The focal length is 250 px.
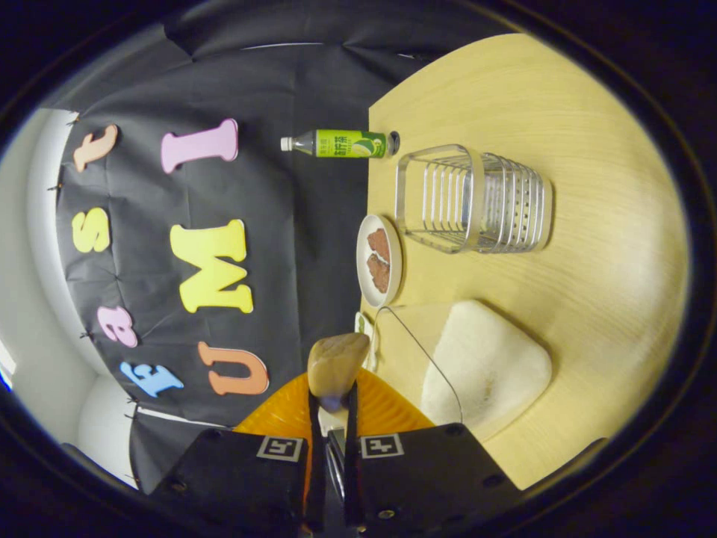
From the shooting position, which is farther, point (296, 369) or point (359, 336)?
point (296, 369)

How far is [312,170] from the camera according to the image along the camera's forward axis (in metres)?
0.680

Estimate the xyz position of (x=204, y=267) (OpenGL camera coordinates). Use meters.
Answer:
(-0.538, 0.007, -0.709)

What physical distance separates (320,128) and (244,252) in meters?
0.527

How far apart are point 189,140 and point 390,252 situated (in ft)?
2.522

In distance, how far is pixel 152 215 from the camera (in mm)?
597

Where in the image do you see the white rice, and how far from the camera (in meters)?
(485, 366), 0.193 meters

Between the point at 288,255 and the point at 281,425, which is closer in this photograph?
the point at 281,425

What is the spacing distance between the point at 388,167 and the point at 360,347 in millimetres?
444

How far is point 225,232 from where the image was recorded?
695 millimetres

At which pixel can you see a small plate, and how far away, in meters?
[379,260], 0.514 meters

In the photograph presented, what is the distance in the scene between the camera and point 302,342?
33.22 inches

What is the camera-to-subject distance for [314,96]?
561 millimetres

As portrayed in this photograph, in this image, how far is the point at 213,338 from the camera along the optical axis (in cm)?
75.2

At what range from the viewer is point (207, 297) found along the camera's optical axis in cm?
72.8

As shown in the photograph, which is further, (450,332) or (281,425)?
(450,332)

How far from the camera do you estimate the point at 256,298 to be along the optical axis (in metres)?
0.776

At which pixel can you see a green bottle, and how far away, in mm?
[339, 143], 378 mm

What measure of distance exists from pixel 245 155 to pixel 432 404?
847 millimetres

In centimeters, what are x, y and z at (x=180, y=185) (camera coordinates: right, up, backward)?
(-59.1, 33.1, -59.1)

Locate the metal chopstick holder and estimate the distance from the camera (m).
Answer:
[473,200], 0.121 m
